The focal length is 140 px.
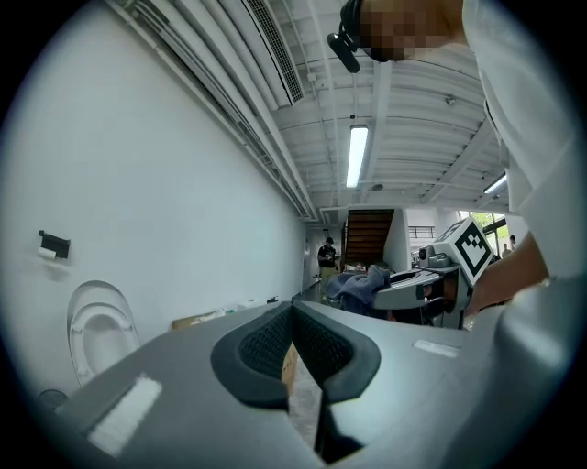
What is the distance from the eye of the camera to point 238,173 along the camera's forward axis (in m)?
1.463

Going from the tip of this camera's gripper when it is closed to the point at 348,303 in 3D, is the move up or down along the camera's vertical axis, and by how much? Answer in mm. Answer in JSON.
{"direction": "down", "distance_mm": 37}

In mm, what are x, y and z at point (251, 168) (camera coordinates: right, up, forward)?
(-542, 870, 1705)

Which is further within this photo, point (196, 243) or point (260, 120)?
point (260, 120)

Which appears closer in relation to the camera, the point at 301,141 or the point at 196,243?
the point at 196,243

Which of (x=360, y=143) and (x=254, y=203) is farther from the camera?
(x=254, y=203)

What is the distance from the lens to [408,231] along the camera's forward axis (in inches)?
103.85

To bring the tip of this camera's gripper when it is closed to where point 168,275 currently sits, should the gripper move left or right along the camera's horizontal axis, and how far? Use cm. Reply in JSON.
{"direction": "left", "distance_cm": 87.8}

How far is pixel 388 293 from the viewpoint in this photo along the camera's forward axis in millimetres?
136

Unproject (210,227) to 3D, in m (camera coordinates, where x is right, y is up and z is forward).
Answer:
(-0.737, 0.052, 1.141)

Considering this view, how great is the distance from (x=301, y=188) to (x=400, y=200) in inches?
91.90

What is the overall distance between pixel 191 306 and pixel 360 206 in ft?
11.341

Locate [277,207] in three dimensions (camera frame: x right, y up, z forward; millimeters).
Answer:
(-269, 462, 2430)

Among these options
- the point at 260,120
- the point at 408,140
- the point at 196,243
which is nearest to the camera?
the point at 196,243

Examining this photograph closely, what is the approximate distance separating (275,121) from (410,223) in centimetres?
355.9

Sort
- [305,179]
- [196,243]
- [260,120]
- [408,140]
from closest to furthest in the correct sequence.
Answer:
1. [196,243]
2. [260,120]
3. [408,140]
4. [305,179]

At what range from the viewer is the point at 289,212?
2974 millimetres

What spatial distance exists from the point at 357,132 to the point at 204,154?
58.35 inches

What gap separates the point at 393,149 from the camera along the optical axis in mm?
1582

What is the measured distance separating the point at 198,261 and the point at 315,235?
3.640 metres

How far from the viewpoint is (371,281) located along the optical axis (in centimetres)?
14.6

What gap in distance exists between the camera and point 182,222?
0.877 metres

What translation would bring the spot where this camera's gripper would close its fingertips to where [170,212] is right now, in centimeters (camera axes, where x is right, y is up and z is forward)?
(-86.8, 20.4, 67.3)

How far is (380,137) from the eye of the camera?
4.278 ft

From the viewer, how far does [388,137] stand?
1.422m

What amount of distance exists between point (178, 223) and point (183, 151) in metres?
0.571

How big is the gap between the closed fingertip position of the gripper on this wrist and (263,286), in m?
2.056
